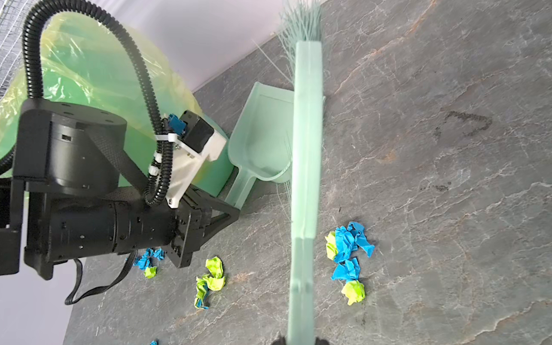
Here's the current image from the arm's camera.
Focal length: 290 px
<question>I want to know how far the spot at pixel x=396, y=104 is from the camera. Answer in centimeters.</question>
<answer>roughly 33.4 cm</answer>
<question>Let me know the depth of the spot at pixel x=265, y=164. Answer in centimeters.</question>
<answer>roughly 42.8 cm</answer>
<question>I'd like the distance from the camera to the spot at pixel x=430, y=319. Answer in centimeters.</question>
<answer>roughly 23.2 cm</answer>
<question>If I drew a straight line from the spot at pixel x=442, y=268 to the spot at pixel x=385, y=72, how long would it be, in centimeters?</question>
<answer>roughly 23.0 cm</answer>
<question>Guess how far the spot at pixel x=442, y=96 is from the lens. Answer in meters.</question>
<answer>roughly 0.301 m</answer>
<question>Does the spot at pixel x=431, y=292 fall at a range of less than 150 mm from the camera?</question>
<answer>no</answer>
